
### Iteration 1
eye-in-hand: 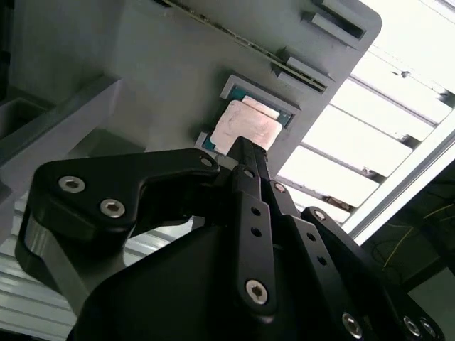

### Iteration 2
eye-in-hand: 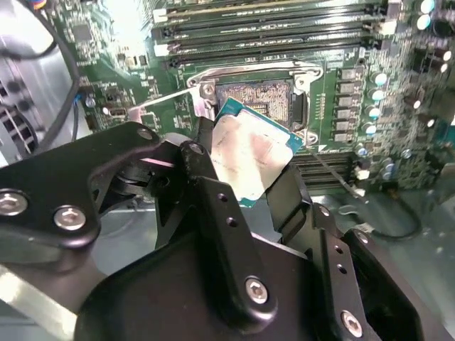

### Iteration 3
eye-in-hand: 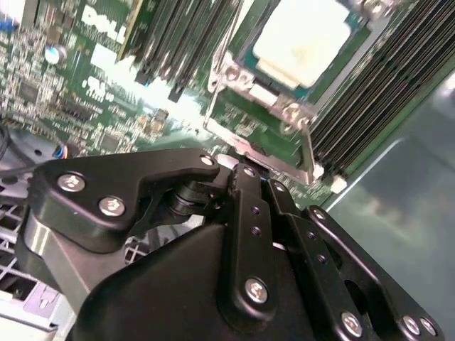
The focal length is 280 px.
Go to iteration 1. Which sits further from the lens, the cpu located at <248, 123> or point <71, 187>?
The cpu located at <248, 123>.
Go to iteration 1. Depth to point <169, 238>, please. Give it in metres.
The camera is 0.298 m from point <169, 238>.
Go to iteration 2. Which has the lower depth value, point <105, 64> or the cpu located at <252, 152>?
It looks like the cpu located at <252, 152> is nearer.
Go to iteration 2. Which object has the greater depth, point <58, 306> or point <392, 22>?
It's point <392, 22>.
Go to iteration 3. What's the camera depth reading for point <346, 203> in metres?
Estimated at 0.205 m.
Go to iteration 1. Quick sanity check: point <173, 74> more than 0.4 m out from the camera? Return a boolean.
False
